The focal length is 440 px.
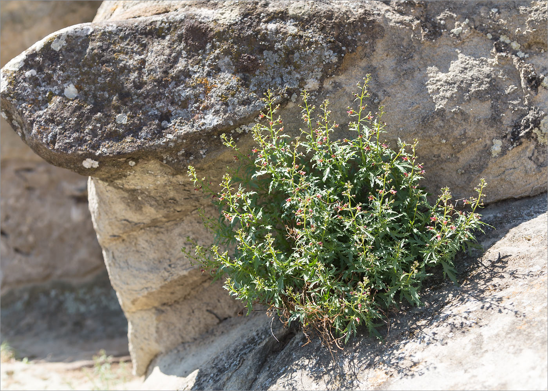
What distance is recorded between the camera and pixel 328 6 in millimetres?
3316

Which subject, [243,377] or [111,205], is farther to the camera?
[111,205]

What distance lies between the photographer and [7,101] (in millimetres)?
3334

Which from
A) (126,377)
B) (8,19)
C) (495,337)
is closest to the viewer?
(495,337)

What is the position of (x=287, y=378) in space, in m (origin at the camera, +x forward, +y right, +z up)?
(2.79, 0.09, -1.17)

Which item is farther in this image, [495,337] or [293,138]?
[293,138]

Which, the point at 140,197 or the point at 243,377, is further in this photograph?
the point at 140,197

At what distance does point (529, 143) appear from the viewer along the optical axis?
130 inches

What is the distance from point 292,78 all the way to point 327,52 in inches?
12.8

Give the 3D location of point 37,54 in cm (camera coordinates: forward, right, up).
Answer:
(333, -179, 107)

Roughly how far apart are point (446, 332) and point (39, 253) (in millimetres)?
6872

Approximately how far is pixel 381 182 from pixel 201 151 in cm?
137

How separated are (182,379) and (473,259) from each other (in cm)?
261

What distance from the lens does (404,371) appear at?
2416mm

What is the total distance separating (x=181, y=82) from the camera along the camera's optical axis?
10.8 ft

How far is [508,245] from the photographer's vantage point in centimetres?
296

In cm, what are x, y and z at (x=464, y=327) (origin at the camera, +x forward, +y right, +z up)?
(248, 108, -75)

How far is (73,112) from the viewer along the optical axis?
10.8 ft

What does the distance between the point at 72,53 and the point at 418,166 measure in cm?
265

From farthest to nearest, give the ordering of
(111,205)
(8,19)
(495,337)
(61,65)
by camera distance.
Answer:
1. (8,19)
2. (111,205)
3. (61,65)
4. (495,337)

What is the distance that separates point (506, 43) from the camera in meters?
3.38

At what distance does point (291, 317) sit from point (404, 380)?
2.42ft

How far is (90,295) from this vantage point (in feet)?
23.8
